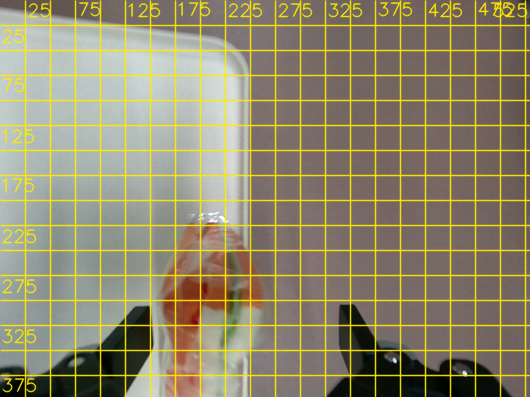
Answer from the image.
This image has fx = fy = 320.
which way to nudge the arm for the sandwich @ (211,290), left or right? Left
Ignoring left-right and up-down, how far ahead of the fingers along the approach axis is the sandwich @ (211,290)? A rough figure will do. Approx. 13 mm
